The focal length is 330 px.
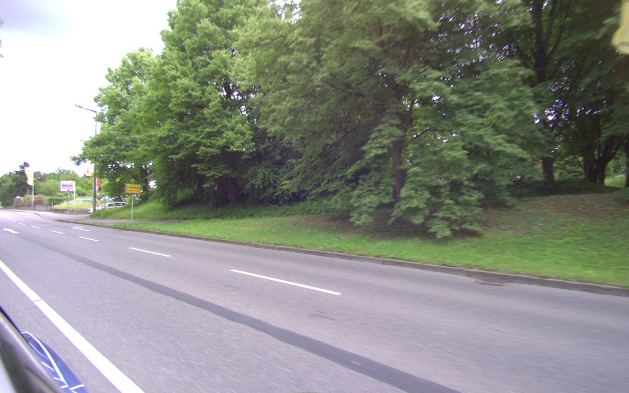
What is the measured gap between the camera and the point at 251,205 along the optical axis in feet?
81.7

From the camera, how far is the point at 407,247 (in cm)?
922

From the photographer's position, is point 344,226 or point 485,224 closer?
point 485,224

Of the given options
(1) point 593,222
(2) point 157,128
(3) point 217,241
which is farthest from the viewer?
(2) point 157,128

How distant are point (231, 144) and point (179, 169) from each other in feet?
29.5

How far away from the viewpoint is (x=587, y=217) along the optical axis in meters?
9.72

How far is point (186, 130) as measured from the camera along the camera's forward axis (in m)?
22.1

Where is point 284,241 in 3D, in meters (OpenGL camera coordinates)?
(-0.84, -1.53, -11.03)

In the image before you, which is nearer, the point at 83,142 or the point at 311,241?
the point at 311,241

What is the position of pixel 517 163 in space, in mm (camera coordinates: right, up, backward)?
(7285, 1081, -11465)

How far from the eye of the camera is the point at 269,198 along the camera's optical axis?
22.7 metres

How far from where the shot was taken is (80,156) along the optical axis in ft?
102

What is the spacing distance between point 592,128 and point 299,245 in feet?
94.3

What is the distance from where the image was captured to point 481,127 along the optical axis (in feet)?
32.9

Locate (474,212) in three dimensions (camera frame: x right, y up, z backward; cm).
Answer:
(595, -58, -1178)

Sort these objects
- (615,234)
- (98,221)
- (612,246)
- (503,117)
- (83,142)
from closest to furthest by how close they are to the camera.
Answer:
(612,246) < (615,234) < (503,117) < (98,221) < (83,142)

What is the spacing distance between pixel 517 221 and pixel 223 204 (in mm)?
21272

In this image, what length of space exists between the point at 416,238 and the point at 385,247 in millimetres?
1996

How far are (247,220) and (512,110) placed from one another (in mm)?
13646

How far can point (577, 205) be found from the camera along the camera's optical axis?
413 inches

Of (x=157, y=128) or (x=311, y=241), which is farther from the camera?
(x=157, y=128)

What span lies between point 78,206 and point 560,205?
5181cm

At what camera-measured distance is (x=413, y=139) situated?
38.2ft
